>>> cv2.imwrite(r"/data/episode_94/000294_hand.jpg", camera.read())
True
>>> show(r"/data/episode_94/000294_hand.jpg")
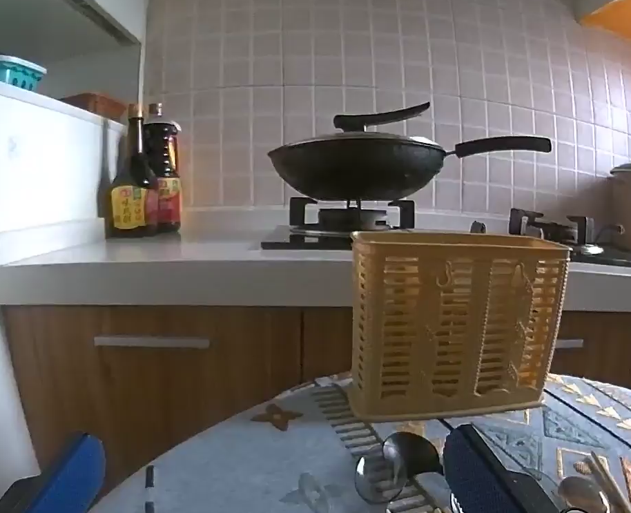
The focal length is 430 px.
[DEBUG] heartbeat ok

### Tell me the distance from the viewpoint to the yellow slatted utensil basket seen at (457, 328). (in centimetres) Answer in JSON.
{"value_cm": 31.3}

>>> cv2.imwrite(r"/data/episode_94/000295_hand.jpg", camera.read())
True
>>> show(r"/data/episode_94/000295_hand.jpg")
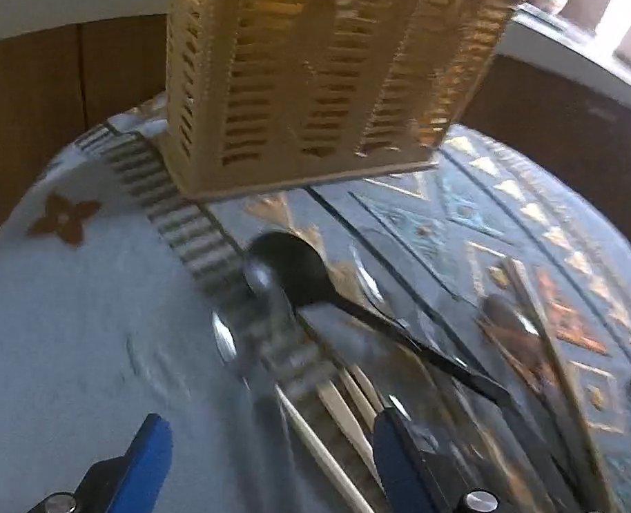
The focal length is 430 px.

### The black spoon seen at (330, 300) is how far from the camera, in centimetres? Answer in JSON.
{"value_cm": 19.0}

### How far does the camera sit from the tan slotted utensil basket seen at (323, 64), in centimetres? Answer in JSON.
{"value_cm": 18.3}

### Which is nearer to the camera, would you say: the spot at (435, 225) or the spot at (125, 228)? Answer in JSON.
{"value": "spot at (125, 228)"}

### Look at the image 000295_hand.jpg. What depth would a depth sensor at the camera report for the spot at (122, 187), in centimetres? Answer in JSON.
{"value_cm": 21.2}

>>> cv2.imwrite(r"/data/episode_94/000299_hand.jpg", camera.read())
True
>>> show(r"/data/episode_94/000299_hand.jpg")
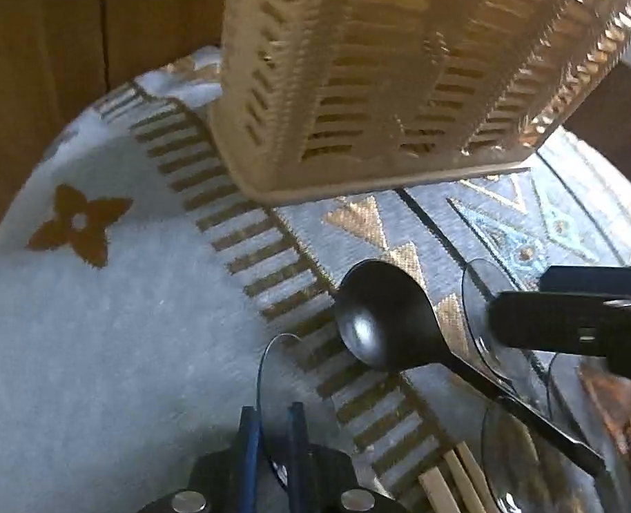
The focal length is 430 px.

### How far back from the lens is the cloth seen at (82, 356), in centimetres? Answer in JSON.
{"value_cm": 11.8}

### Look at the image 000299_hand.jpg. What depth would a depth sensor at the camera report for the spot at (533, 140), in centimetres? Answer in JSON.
{"value_cm": 21.1}

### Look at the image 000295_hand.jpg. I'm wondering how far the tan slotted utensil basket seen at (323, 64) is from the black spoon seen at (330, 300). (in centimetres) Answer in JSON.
{"value_cm": 10.9}

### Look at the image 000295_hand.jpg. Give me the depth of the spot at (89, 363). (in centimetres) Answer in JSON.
{"value_cm": 15.1}

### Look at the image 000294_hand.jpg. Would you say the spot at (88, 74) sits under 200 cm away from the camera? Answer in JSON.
{"value": true}

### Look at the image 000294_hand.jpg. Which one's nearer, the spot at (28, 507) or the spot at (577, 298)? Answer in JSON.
{"value": "spot at (28, 507)"}

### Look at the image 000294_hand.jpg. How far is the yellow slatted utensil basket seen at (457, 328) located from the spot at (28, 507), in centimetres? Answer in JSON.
{"value_cm": 30.5}

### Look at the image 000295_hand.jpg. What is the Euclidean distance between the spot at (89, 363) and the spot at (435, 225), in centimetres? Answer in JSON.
{"value_cm": 20.7}

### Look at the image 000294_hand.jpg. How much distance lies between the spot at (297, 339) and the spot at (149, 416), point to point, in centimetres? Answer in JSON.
{"value_cm": 21.2}

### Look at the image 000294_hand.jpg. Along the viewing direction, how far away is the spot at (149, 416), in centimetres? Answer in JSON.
{"value_cm": 46.9}

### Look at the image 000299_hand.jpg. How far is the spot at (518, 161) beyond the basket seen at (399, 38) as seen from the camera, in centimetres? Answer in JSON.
{"value_cm": 11.1}

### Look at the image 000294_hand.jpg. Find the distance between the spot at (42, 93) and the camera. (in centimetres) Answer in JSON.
{"value_cm": 92.1}

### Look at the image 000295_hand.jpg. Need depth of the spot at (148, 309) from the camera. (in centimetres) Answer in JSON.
{"value_cm": 17.3}

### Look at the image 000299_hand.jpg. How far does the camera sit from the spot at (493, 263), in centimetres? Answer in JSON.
{"value_cm": 18.6}

